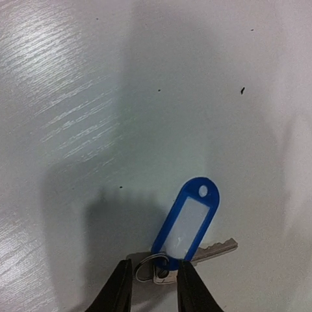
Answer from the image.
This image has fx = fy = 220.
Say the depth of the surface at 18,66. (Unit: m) 0.073 metres.
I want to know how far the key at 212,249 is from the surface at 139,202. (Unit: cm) 5.2 centimetres.
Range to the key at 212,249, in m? 0.112 metres.
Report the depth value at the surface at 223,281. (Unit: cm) 11.8 centimetres.
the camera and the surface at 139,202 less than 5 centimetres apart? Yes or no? No.
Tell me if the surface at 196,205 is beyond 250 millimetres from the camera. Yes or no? No.
